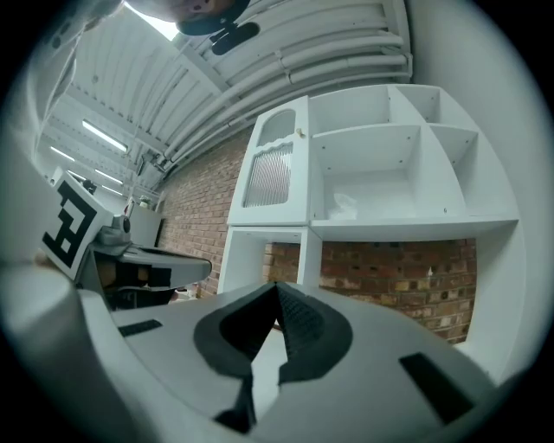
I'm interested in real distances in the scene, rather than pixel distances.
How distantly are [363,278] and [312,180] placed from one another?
0.434 metres

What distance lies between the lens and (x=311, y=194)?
33.3cm

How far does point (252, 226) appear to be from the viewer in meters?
0.401

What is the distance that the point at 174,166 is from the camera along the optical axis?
7.826 ft

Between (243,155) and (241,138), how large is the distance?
33.8 cm

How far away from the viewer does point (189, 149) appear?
1624mm

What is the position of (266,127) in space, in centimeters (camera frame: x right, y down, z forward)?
(-4.7, -44.9, 55.5)

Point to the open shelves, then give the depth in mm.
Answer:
(363, 187), 478 mm

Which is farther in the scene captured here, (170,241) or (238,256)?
(170,241)

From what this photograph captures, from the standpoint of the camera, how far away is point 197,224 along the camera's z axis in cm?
112.2

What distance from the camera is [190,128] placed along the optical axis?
124.9 cm

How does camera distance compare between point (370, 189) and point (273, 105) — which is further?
point (273, 105)

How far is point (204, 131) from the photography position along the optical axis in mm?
1324

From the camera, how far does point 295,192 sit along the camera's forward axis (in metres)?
0.343

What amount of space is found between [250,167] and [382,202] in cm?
53.7

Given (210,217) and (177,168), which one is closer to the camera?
(210,217)

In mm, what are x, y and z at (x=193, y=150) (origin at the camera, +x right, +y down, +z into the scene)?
(-1219, -1034, 1605)

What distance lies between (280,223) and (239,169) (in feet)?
2.983
